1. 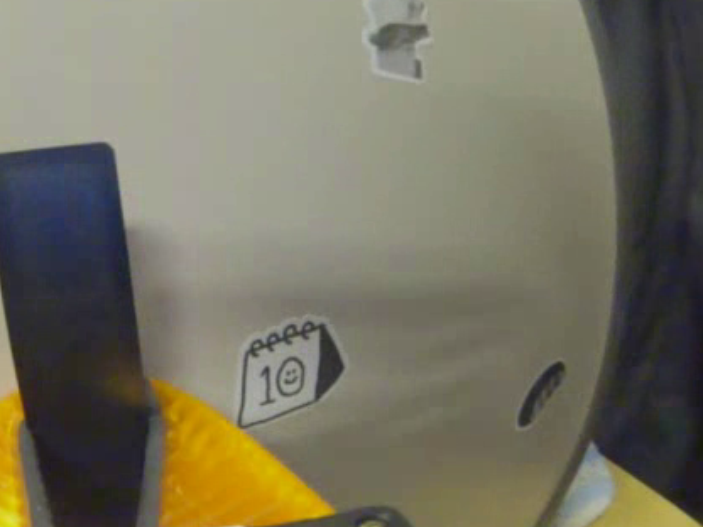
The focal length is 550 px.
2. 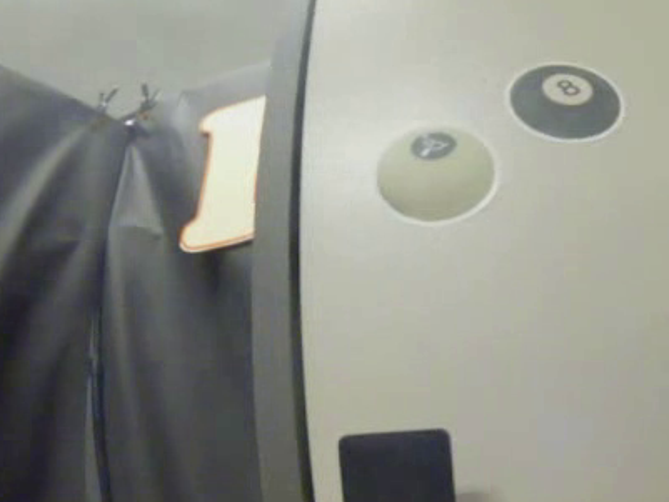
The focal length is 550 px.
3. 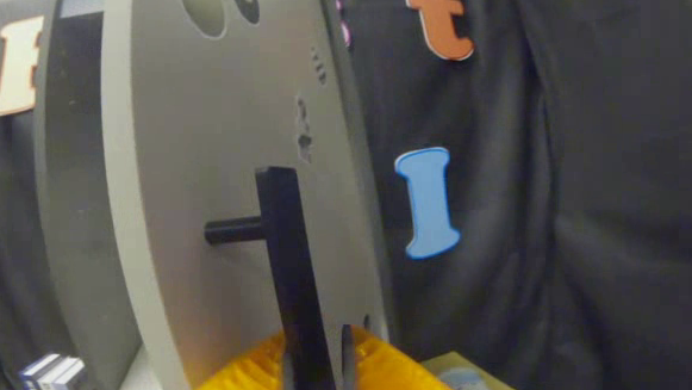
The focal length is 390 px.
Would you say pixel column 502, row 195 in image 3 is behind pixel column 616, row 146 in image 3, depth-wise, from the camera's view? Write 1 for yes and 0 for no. 1
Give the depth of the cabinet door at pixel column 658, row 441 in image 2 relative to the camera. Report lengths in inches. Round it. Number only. 5
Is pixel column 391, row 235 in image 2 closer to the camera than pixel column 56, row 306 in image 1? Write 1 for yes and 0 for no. 0
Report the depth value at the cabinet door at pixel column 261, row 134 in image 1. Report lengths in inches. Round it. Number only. 6
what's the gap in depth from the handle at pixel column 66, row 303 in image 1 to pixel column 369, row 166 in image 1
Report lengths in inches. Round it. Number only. 3
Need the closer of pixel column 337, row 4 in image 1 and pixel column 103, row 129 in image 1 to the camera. pixel column 103, row 129 in image 1
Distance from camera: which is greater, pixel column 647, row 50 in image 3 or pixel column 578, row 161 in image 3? pixel column 578, row 161 in image 3
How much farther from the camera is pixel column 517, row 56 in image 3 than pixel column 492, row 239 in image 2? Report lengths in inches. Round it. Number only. 10
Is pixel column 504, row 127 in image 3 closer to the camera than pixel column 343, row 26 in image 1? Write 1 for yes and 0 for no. 0
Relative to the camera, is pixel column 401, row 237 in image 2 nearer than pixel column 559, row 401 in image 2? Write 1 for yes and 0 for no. 0
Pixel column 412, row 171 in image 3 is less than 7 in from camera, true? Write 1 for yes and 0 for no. 0
